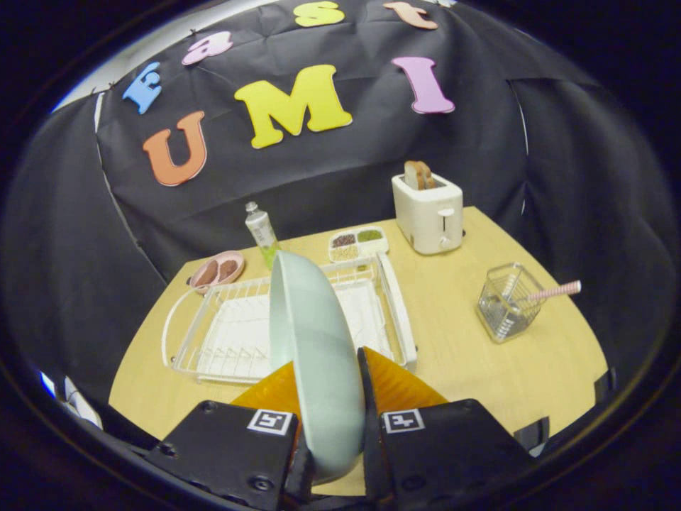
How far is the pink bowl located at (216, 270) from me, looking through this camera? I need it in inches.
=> It's roughly 26.4 in from the lens.
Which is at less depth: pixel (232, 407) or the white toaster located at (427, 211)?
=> Pixel (232, 407), I think.
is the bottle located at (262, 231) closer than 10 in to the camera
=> nope
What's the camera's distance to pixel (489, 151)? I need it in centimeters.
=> 66.0 cm from the camera.
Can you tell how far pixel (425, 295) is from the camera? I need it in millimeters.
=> I'd say 424 mm.
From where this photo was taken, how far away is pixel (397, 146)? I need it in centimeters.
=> I'd estimate 67.9 cm.
